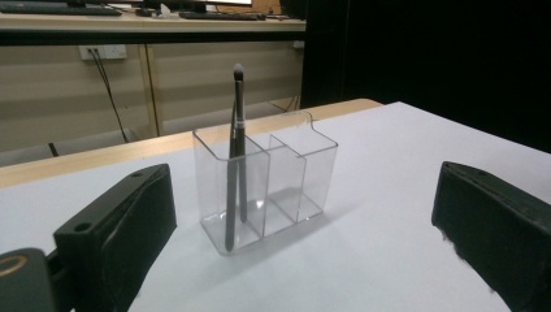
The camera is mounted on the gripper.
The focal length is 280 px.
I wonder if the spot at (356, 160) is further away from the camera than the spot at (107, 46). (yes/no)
no
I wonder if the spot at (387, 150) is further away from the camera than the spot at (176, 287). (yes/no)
yes
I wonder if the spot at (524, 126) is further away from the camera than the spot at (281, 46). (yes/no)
no
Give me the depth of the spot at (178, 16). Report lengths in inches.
Maybe 58.8 inches.
